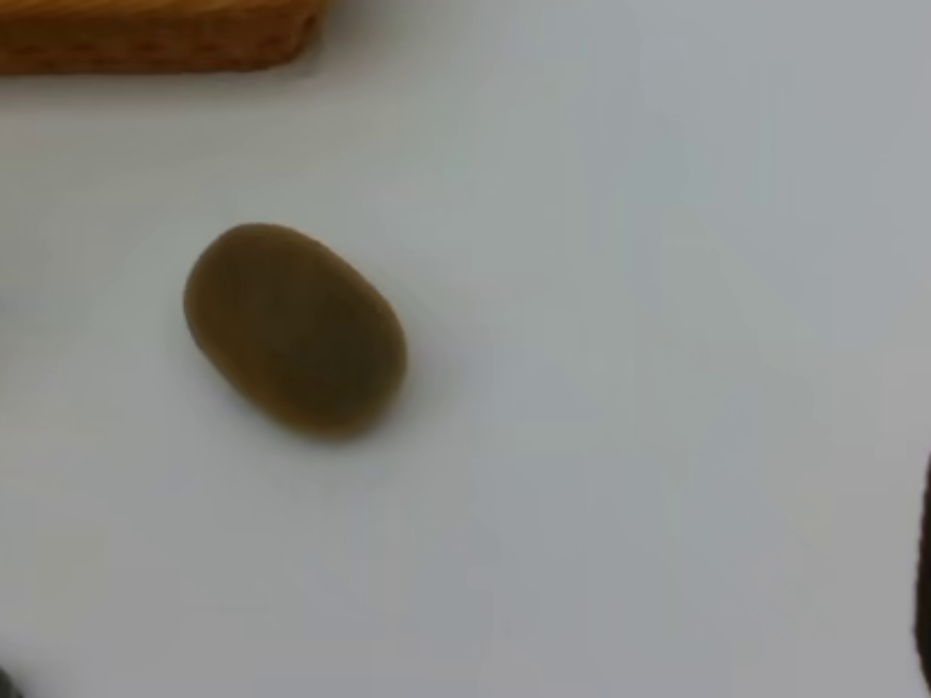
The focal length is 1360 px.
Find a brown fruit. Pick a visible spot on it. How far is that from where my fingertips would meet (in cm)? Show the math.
Where the fingertips would meet: pixel (446, 527), depth ≈ 12.0 cm
Brown fruit: pixel (297, 329), depth ≈ 42.5 cm
Forward = object depth − fingertip depth = 42.5 − 12.0 = 30.5 cm
Right of the fingertips ≈ -3.4 cm
Down from the fingertips ≈ 1.7 cm
Straight-line distance = √(forward² + right² + down²) = √(30.5² + (-3.4)² + 1.7²) = 30.7 cm
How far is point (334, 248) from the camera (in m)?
0.498
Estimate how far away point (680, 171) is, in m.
0.512
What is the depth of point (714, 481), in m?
0.421
